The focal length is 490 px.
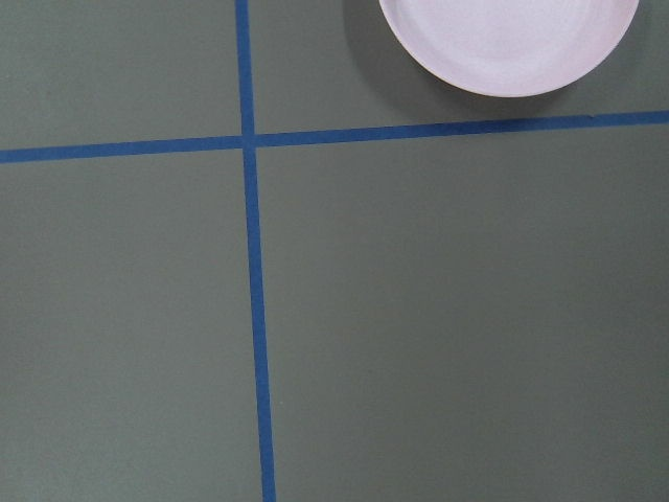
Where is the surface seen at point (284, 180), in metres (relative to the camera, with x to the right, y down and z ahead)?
(-0.039, -0.057, 0.378)

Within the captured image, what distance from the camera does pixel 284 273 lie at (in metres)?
0.378

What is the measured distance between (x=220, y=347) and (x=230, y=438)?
0.071m

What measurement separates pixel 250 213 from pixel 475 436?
0.811ft

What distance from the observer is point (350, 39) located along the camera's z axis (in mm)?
377

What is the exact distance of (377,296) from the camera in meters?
0.379

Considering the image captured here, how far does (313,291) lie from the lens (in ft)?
1.241

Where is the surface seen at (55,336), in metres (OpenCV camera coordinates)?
(-0.217, 0.065, 0.376)

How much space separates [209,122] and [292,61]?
0.263 ft

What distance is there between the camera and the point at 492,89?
0.354m

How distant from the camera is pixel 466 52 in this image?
37.4cm

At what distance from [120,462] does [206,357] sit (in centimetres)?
10.6

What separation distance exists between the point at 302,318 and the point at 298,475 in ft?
0.402

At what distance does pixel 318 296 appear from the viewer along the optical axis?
0.378 meters

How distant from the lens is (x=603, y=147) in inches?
14.93

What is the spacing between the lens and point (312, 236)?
378mm

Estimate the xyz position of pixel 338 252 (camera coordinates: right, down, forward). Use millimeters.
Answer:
(3, 0, 378)

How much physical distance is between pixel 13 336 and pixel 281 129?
10.39 inches
